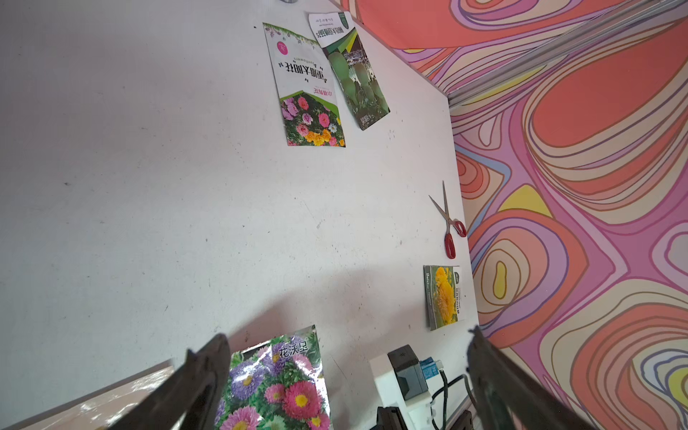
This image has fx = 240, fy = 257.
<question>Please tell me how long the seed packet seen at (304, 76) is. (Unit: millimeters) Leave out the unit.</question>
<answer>151</answer>
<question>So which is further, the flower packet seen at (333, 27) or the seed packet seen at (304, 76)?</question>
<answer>flower packet</answer>
